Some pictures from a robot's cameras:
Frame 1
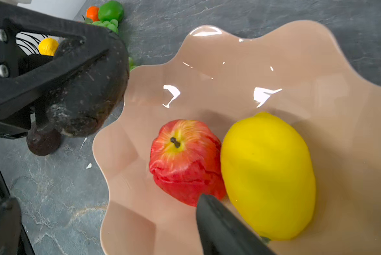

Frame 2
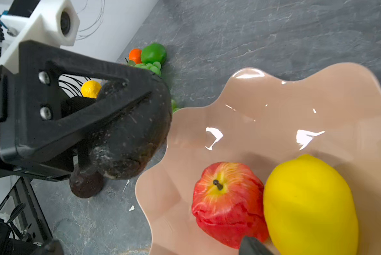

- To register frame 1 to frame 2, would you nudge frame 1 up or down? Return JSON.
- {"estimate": "down"}
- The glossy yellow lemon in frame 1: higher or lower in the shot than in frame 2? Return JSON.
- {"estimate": "higher"}
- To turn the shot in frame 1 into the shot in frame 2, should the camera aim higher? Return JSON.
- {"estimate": "yes"}
